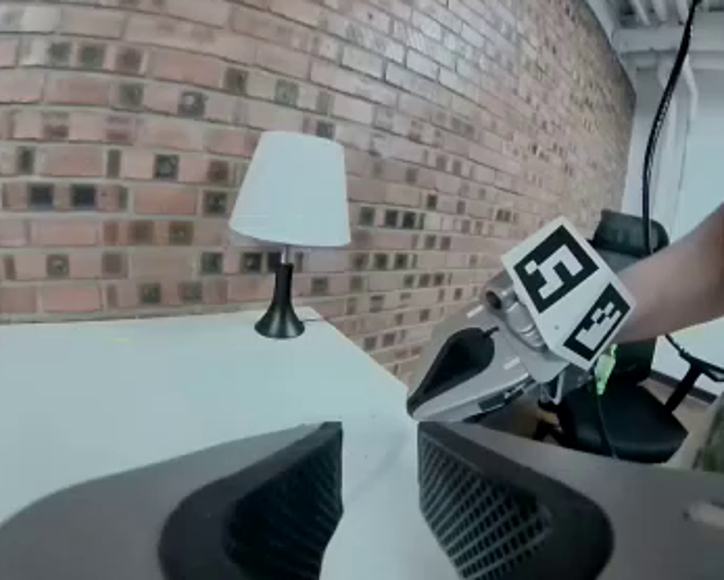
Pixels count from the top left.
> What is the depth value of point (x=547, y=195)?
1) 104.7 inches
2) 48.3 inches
2) 48.3 inches
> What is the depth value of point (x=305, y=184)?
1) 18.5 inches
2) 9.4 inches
1) 18.5 inches
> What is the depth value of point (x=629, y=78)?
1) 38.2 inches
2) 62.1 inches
2) 62.1 inches
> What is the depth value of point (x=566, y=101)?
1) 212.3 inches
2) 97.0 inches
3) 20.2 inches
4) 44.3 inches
4) 44.3 inches
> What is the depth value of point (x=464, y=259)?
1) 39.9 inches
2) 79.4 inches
1) 39.9 inches
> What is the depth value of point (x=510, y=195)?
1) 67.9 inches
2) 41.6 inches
2) 41.6 inches
